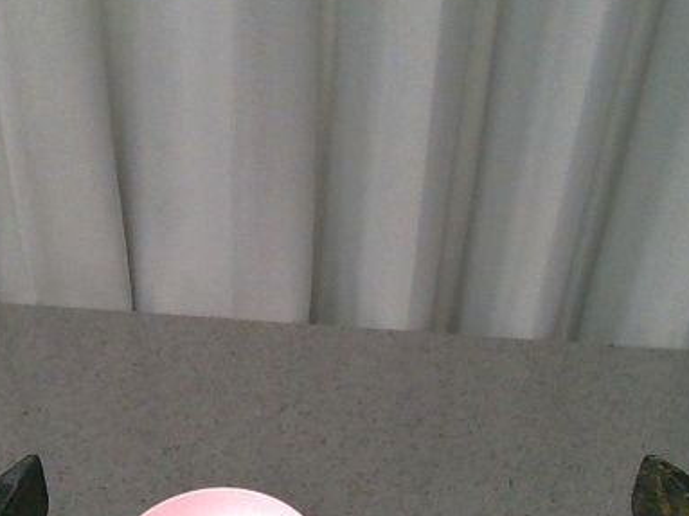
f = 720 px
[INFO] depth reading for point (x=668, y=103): 64.9 centimeters
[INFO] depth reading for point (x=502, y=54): 63.2 centimeters
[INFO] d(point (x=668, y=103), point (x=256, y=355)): 41.4 centimeters
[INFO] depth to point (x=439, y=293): 72.0 centimeters
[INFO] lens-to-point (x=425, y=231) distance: 66.2 centimeters
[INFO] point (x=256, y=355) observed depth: 63.9 centimeters
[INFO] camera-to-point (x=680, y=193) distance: 66.3 centimeters
